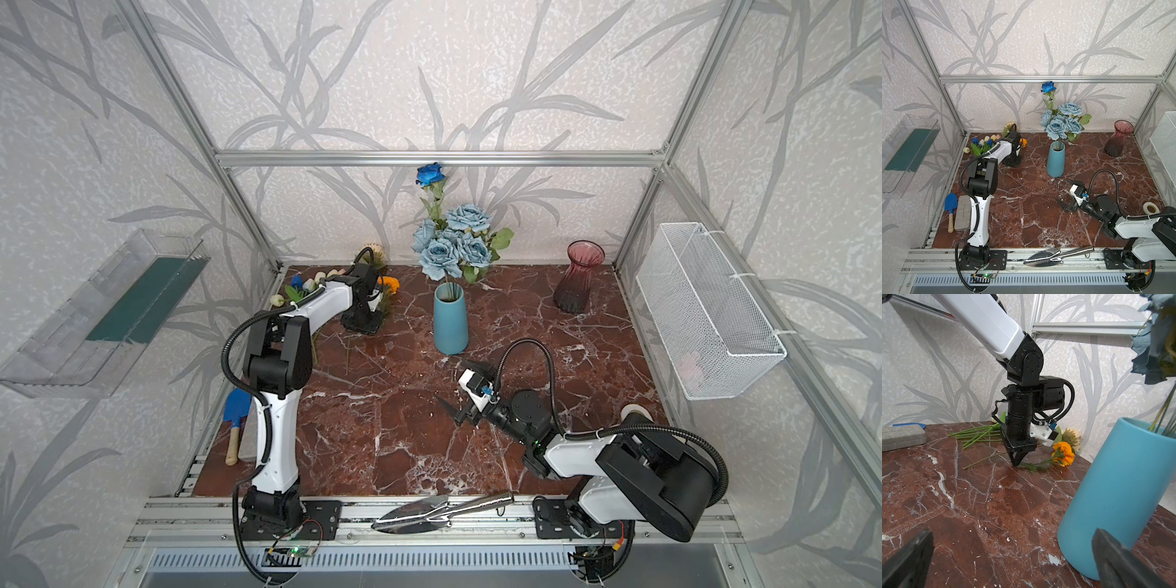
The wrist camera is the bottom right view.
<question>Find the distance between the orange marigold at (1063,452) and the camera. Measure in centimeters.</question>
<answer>Roughly 51.6 centimeters from the viewpoint.</answer>
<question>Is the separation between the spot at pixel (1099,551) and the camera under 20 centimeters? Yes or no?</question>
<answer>yes</answer>
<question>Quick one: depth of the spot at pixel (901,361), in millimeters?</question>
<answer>Somewhere near 509 millimeters.</answer>
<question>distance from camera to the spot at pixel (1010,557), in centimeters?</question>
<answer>25.3 centimeters.</answer>
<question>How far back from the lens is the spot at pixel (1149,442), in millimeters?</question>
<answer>Looks like 189 millimeters.</answer>
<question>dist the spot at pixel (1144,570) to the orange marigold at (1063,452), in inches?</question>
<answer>approx 17.8 inches</answer>
